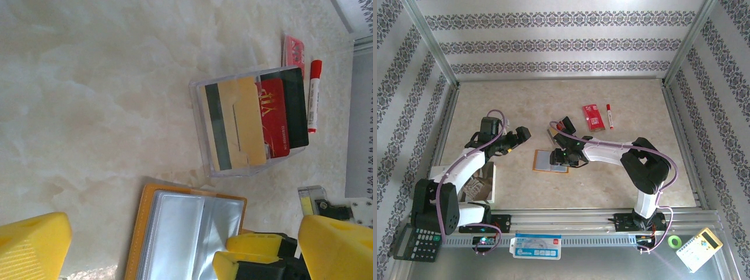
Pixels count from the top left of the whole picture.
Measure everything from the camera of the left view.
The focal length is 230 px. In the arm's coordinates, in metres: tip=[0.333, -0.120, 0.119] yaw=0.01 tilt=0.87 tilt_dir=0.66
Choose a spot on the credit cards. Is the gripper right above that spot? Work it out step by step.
Credit cards: at (256, 120)
Going straight down, the gripper lands at: (86, 189)
Gap right in the picture ≈ 0.150 m
Gap up in the picture ≈ 0.061 m
Picture right, in the arm's axes = (cos(yaw), sin(yaw)) = (cos(0.01), sin(0.01)) = (1.000, 0.010)
Picture up, in the arm's axes = (-sin(yaw), cos(yaw)) = (-0.010, 1.000)
Move = gap right · picture right + gap up · picture up = 0.150 · (1.000, 0.010) + 0.061 · (-0.010, 1.000) = (0.149, 0.062) m
Target = tip + move = (0.333, -0.120) + (0.149, 0.062) = (0.482, -0.058) m
Distance to move = √(0.149² + 0.062²) = 0.161 m
Lined up (within 0.02 m)? 0.161 ≥ 0.02, so no
